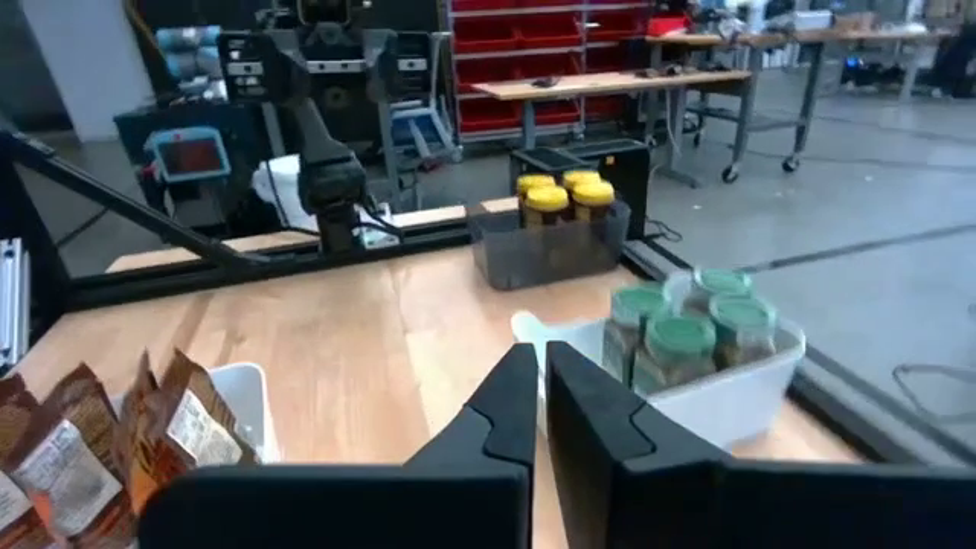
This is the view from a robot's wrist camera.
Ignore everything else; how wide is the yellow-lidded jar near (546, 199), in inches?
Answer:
About 2.0 in
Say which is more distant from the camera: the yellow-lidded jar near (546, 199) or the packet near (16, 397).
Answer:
The yellow-lidded jar
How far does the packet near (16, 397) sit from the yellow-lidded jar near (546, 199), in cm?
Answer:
About 48.8 cm
